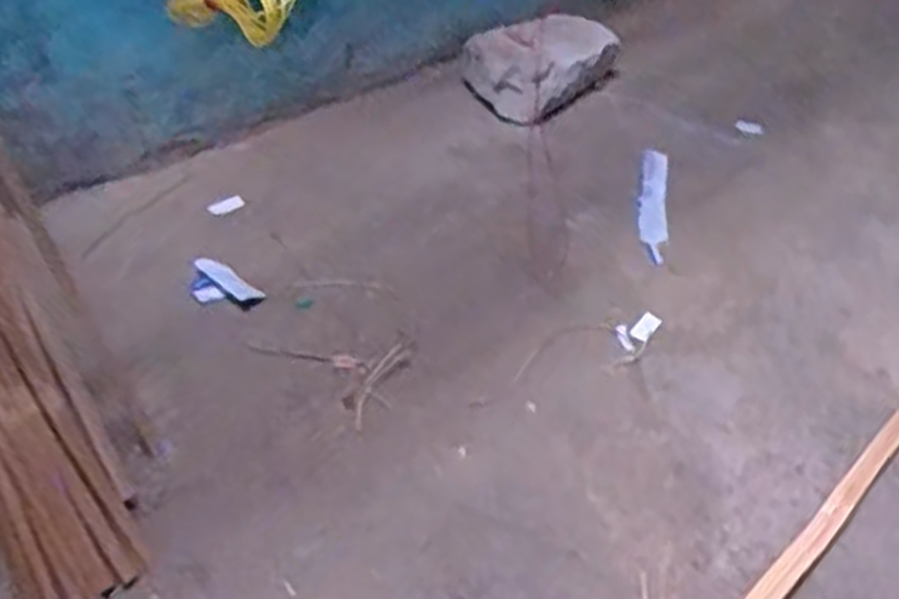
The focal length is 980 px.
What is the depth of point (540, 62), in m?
1.231
